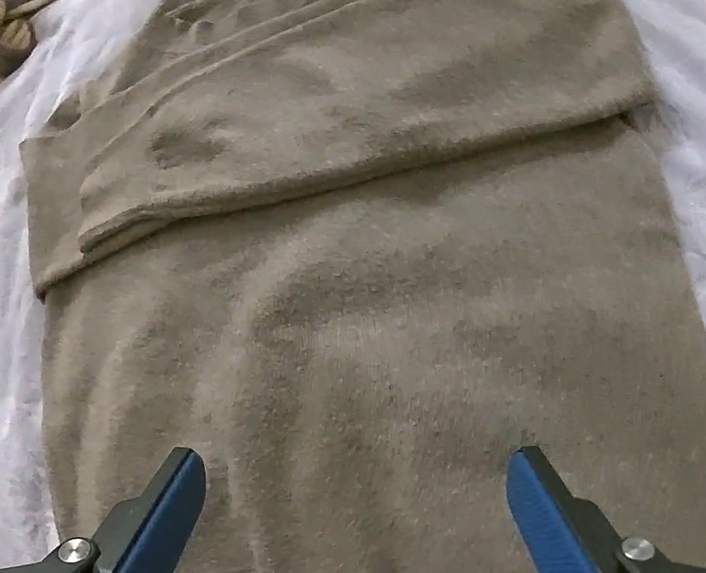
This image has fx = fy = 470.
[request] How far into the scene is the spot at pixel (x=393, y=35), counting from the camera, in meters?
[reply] 0.252 meters
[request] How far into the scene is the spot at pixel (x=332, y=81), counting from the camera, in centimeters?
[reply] 24.8 centimeters
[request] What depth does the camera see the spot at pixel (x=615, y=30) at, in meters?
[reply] 0.210 meters
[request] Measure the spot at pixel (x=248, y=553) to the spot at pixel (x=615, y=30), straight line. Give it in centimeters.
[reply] 34.7 centimeters
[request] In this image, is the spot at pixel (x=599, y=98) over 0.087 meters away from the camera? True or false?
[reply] true
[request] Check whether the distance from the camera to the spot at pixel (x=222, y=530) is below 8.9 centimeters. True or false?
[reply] false
